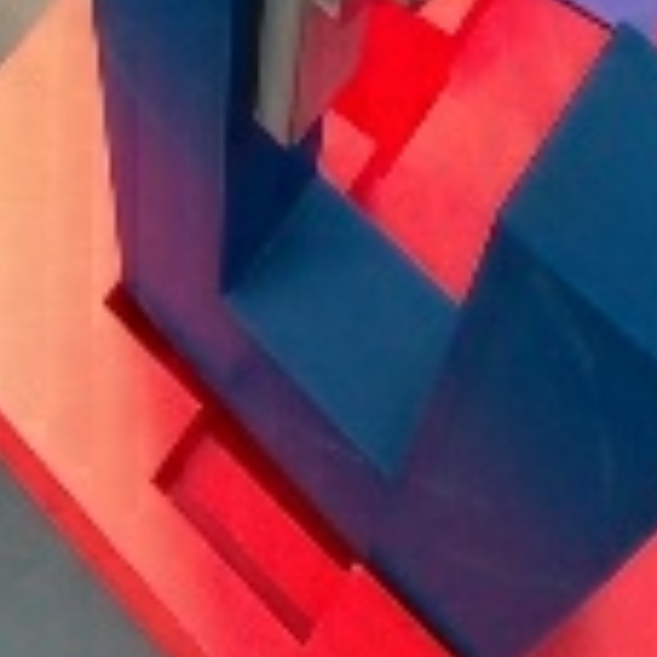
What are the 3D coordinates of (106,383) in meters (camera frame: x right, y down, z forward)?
(-0.050, 0.010, 0.202)

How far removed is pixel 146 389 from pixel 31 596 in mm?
68

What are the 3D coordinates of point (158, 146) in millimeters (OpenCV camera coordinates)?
(-30, -24, 158)

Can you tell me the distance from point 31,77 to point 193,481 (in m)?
0.10

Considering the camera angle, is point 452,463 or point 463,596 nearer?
point 452,463

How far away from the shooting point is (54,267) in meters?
0.21

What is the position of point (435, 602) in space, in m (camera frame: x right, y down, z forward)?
(0.019, 0.039, 0.183)

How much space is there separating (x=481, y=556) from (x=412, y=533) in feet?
0.05

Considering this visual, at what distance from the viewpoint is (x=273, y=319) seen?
176 millimetres

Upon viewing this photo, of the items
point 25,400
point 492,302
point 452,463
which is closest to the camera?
point 492,302

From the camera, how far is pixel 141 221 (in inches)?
7.21

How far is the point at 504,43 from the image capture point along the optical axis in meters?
0.25

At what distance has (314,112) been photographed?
0.454 ft

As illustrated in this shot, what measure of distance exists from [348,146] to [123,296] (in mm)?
63

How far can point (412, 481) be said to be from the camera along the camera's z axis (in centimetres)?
16.1

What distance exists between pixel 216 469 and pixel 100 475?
0.087ft

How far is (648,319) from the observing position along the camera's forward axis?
4.19 inches

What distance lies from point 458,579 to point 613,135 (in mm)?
76

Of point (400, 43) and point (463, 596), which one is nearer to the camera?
point (463, 596)

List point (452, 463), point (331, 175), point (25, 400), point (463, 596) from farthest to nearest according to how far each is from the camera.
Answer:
point (331, 175), point (25, 400), point (463, 596), point (452, 463)

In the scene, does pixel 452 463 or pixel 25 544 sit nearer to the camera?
pixel 452 463

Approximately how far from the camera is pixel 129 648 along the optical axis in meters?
0.23

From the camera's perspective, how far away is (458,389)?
0.13 meters
